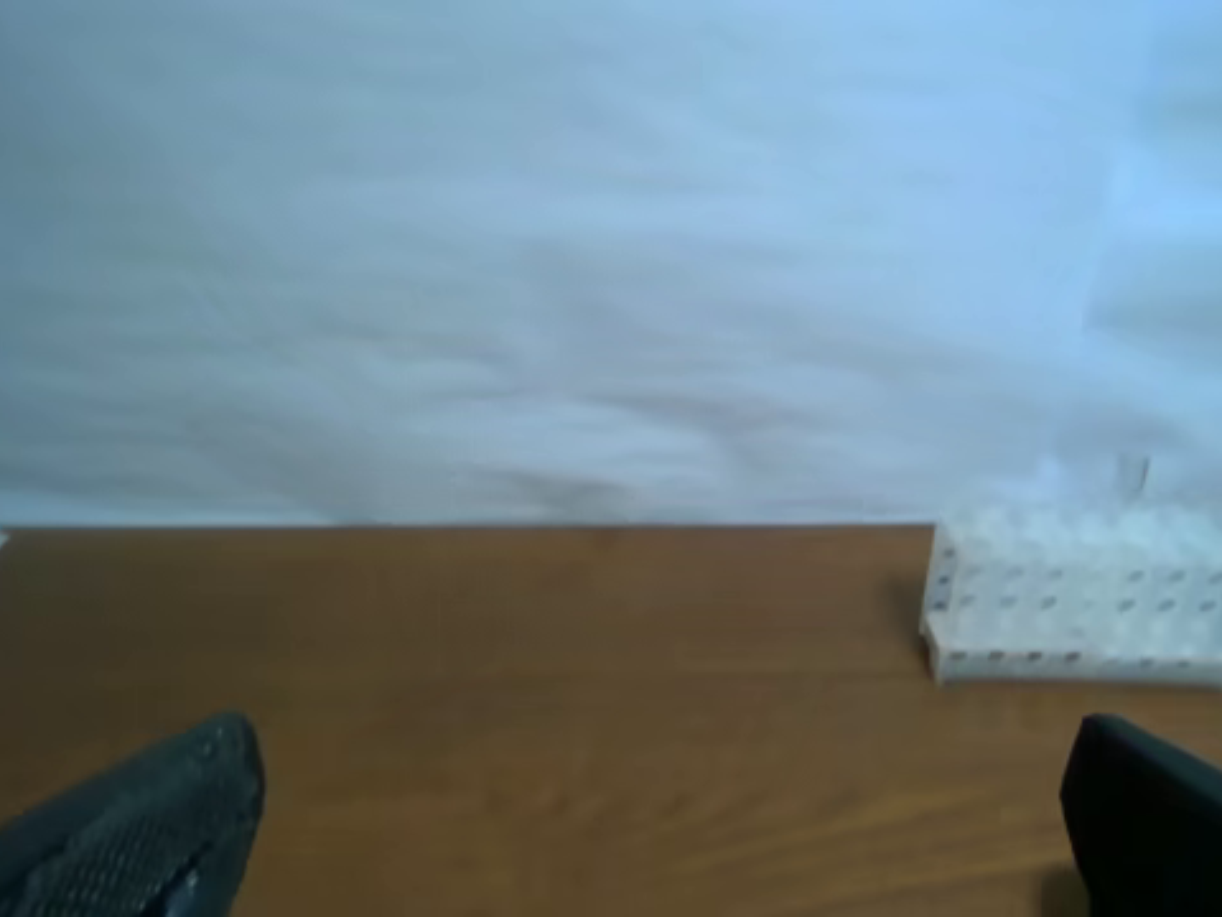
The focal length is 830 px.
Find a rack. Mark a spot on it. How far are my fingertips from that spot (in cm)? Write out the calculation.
Where the fingertips would meet: pixel (660, 765), depth ≈ 9.7 cm
Rack: pixel (1103, 592), depth ≈ 45.9 cm
Ahead = object depth - fingertip depth = 45.9 - 9.7 = 36.2 cm
Right of the fingertips ≈ 24.8 cm
Down from the fingertips ≈ 3.7 cm
Distance = √(ahead² + right² + down²) = √(36.2² + 24.8² + 3.7²) = 44.0 cm
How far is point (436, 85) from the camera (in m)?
0.514
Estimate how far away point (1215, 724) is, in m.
0.454
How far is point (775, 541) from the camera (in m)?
0.629
